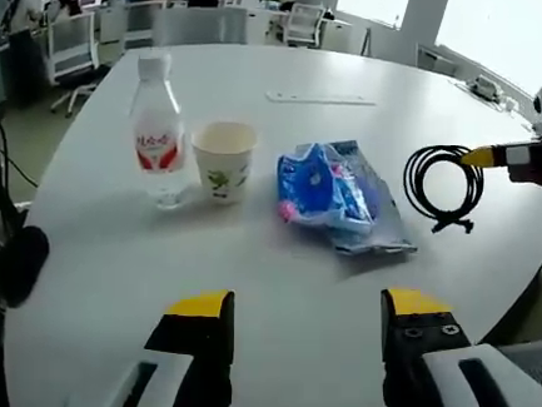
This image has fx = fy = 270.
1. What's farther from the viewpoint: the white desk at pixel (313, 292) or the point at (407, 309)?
My answer is the white desk at pixel (313, 292).
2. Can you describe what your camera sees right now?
I see a white table in an office with a clear bottle, a paper cup, some shiny plastic packaging and a coiled black cable on it, with yellow-tipped grippers in view.
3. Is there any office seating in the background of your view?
Yes, there are chairs.
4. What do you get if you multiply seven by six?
Forty-two.
